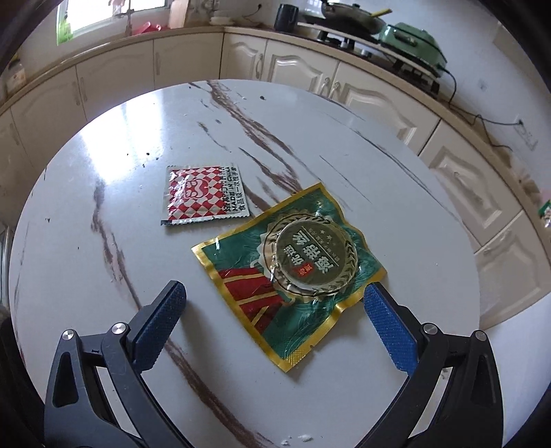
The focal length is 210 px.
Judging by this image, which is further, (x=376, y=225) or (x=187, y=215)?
(x=376, y=225)

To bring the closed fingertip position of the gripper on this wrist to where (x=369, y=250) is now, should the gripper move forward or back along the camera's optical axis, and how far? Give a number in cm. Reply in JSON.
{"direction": "forward", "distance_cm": 3.0}

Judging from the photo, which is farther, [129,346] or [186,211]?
[186,211]

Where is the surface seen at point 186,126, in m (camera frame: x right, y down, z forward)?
(-0.102, -0.113, 0.222)

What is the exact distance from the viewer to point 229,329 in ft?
0.358

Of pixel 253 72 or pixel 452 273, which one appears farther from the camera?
pixel 253 72

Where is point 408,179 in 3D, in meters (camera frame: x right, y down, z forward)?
(0.189, -0.059, 0.247)

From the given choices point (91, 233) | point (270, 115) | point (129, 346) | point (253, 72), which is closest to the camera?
point (129, 346)

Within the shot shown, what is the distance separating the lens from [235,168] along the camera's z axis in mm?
189

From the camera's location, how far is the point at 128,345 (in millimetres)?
55

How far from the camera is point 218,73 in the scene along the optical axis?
1.105 metres

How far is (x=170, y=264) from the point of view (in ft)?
0.413

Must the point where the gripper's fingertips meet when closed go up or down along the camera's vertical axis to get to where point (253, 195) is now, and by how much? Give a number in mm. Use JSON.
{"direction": "up", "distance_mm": 58}

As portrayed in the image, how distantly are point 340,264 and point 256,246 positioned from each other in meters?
0.059

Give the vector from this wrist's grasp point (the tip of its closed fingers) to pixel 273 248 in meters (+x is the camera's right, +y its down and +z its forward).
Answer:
(0.000, -0.019, 0.012)

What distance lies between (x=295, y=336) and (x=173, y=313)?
0.069 metres

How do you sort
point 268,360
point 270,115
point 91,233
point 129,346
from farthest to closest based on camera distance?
1. point 270,115
2. point 91,233
3. point 268,360
4. point 129,346

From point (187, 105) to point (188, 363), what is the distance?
30.4 centimetres

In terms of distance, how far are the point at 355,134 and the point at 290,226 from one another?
0.712 ft

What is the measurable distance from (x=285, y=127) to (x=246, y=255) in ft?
0.608

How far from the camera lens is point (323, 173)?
0.207 meters

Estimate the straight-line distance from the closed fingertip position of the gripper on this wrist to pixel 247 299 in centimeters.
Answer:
2.1

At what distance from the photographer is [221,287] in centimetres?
12.1

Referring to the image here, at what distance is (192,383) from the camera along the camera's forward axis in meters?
0.085

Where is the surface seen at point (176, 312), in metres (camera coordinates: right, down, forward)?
(-0.051, 0.048, 0.098)

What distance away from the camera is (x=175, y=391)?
0.080 meters
